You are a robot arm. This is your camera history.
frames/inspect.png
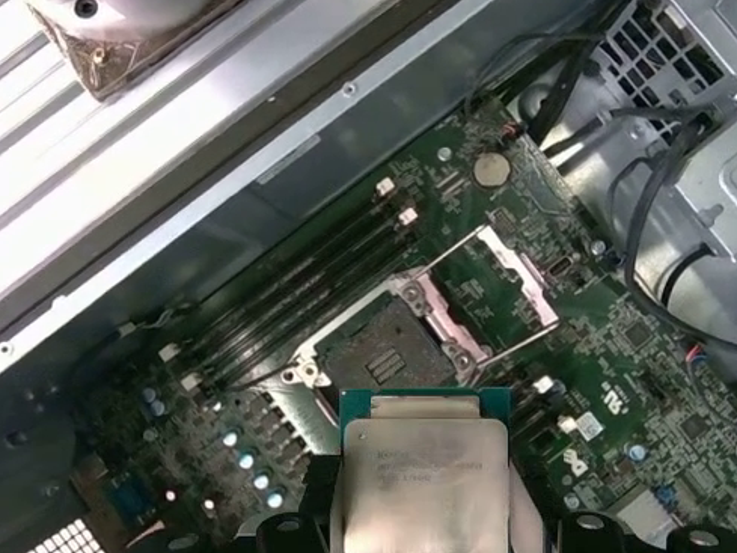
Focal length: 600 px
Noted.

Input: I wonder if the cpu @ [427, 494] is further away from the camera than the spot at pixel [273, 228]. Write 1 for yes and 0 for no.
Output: 0
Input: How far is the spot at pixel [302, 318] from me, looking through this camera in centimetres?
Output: 34 centimetres from the camera.
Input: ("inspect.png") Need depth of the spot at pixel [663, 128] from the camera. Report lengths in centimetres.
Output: The depth is 33 centimetres.
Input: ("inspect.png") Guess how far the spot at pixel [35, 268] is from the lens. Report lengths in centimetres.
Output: Depth: 37 centimetres.
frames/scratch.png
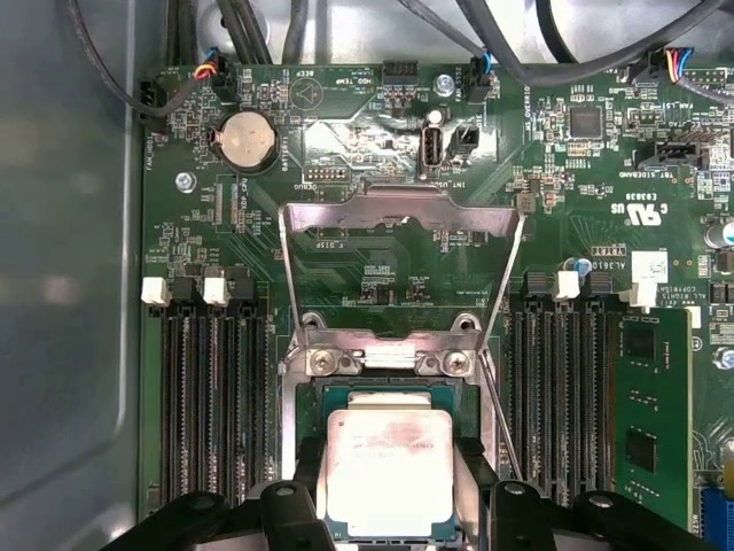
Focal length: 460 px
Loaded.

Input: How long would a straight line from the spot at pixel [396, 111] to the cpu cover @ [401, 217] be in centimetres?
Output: Somewhere around 4 centimetres.
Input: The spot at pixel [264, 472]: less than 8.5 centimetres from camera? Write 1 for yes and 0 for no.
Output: 0
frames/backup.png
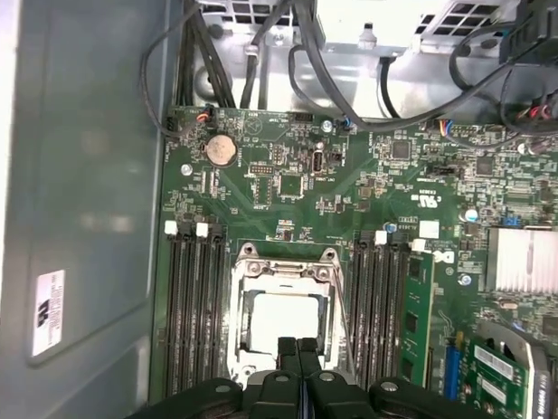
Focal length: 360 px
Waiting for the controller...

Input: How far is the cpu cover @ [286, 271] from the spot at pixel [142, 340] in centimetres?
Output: I'd say 11 centimetres.
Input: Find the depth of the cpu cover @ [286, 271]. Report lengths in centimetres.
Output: The cpu cover @ [286, 271] sits about 24 centimetres away.
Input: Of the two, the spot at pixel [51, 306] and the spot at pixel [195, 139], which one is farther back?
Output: The farther one is the spot at pixel [195, 139].
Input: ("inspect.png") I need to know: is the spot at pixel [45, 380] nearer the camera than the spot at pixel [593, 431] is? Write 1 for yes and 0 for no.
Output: 1
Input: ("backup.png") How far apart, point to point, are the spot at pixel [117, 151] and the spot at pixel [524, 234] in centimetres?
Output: Estimated: 26 centimetres.
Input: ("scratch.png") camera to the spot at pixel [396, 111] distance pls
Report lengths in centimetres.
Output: Its depth is about 17 centimetres.
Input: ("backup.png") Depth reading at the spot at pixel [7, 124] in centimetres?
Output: I'd say 10 centimetres.
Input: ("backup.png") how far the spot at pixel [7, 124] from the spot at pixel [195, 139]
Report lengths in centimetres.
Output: Roughly 15 centimetres.
